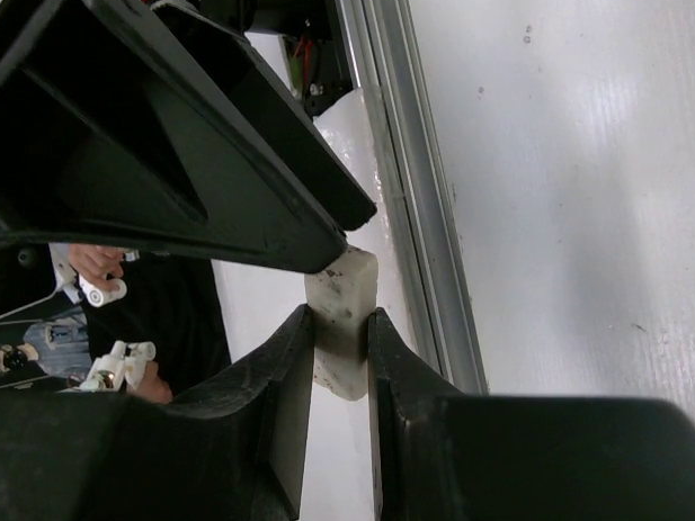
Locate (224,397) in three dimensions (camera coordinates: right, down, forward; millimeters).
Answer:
(-21, 23, 75)

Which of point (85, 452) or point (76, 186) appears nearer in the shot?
point (85, 452)

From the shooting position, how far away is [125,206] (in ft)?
0.378

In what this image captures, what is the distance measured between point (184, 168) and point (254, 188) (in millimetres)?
19

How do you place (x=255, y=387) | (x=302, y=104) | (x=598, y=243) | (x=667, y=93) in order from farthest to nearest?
(x=302, y=104) → (x=598, y=243) → (x=667, y=93) → (x=255, y=387)

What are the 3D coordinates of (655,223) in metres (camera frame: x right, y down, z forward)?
(0.142, -0.017, 0.199)

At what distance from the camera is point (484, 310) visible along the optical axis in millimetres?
298

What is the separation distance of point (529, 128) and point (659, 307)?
0.115 metres

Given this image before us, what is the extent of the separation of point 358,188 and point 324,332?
56mm

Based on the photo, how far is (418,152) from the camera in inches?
12.90

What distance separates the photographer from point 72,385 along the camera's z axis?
842 mm

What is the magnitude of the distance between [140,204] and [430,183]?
241 millimetres

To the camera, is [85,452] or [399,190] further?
[399,190]

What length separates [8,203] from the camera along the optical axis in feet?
0.367

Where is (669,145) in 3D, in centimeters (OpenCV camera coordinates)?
(14.2, -5.1, 18.9)

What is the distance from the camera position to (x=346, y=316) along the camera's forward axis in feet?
0.431

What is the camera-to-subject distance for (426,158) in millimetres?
321

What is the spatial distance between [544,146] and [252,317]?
55.6cm

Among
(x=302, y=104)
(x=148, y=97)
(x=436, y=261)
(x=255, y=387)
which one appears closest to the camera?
(x=255, y=387)

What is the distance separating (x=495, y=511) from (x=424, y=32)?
0.328 metres

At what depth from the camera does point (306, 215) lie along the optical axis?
0.108 metres

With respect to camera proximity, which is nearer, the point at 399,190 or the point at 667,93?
the point at 667,93

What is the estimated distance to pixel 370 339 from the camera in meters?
0.111
